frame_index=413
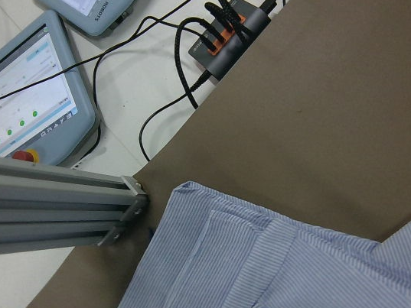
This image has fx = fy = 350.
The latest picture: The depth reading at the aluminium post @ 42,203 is 9.4 inches.
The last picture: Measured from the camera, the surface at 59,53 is 20.9 inches away.
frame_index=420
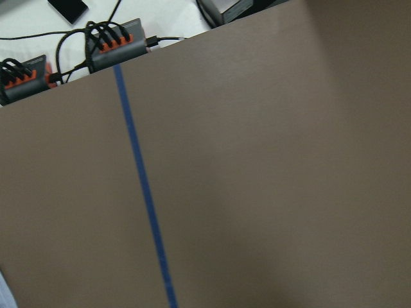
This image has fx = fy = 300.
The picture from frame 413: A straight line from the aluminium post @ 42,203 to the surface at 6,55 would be 17.3 inches long.
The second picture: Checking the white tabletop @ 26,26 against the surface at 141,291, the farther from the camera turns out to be the white tabletop @ 26,26.
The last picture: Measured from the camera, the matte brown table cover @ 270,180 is 13.6 inches away.
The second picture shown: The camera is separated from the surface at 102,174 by 14.8 inches.
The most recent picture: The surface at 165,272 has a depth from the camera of 13.9 inches.
